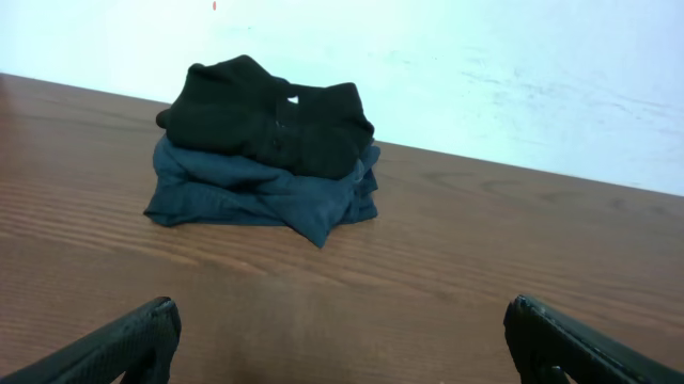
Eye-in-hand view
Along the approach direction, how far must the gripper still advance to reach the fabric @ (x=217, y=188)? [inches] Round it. 10 inches or so.
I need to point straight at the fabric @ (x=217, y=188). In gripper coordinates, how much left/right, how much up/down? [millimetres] It's 128 millimetres left and 77 millimetres down.
